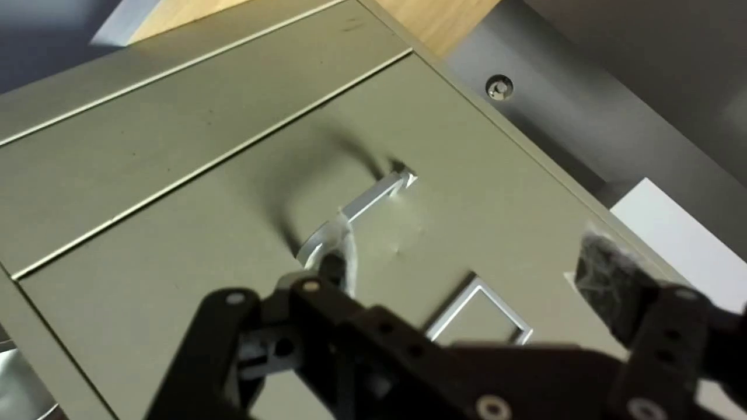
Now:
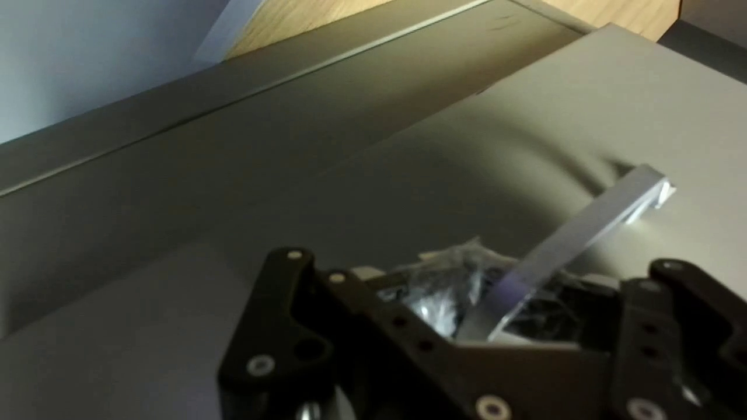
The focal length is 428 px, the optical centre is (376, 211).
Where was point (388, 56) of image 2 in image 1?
[261, 50]
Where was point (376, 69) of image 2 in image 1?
[251, 62]
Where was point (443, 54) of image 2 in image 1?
[304, 52]
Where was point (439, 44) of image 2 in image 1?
[301, 42]
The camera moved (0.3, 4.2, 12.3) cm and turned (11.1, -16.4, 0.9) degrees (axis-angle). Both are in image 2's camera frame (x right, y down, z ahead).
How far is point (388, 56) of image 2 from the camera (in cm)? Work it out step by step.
Match in image 1: (261, 50)
Lens distortion: small
With the camera's turn undone = (261, 50) rotated by (-11.1, 16.4, -0.9) degrees = (387, 144)
Shift in y = 144 - 56 = 88 px
Pixels from centre = 144 - 211 = -67 px
Depth = (focal length * move down - pixels from centre * move ahead) / shift = (428 * 4.2 - (-67) * 12.3) / 88 = (1797.6 - (-824.1)) / 88 = 2621.7 / 88 = 29.8 cm
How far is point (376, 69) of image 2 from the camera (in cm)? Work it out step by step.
Match in image 1: (251, 62)
Lens distortion: small
With the camera's turn undone = (251, 62) rotated by (-11.1, 16.4, -0.9) degrees = (378, 155)
Shift in y = 155 - 69 = 86 px
Pixels from centre = 155 - 211 = -56 px
Depth = (focal length * move down - pixels from centre * move ahead) / shift = (428 * 4.2 - (-56) * 12.3) / 86 = (1797.6 - (-688.8)) / 86 = 2486.4 / 86 = 28.9 cm
